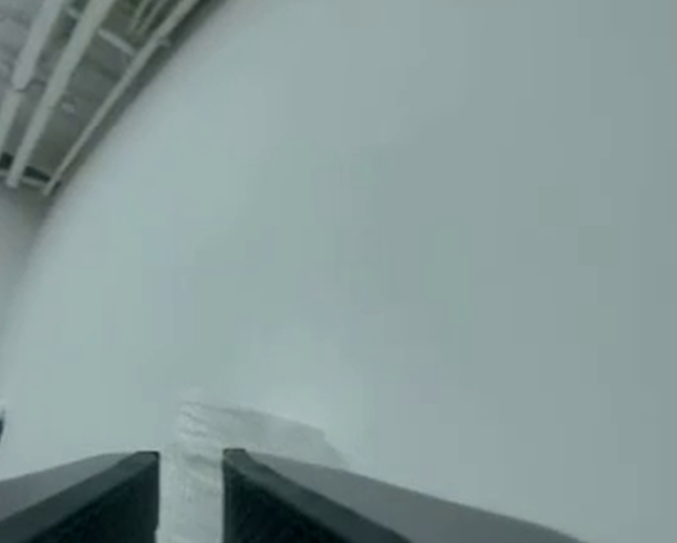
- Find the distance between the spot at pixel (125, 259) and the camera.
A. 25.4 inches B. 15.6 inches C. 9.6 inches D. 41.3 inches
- A. 25.4 inches
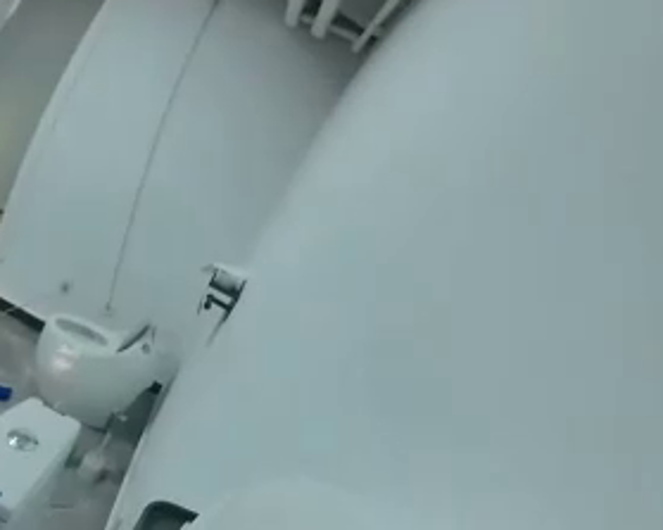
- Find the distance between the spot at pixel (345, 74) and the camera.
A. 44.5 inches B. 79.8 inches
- B. 79.8 inches
